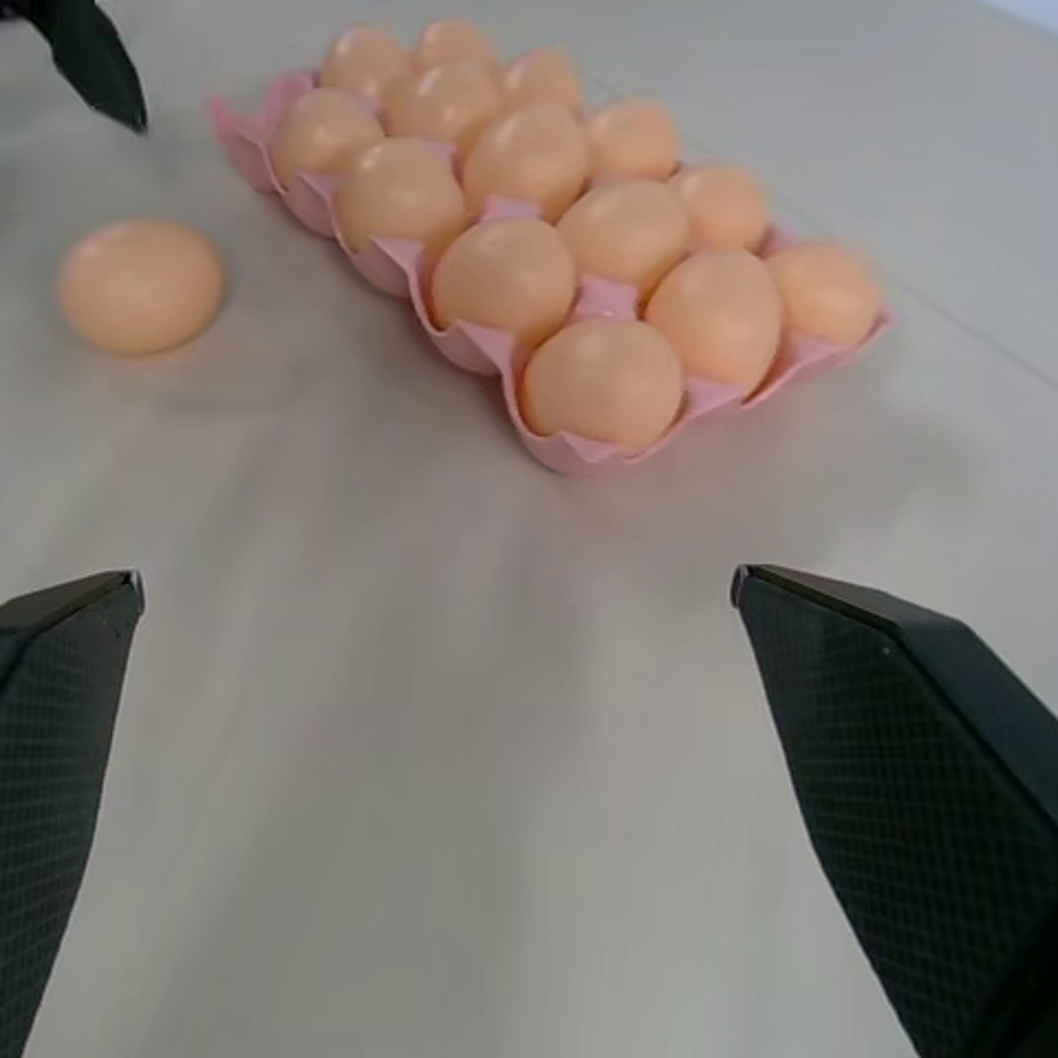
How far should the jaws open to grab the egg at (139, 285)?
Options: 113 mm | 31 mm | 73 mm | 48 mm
48 mm

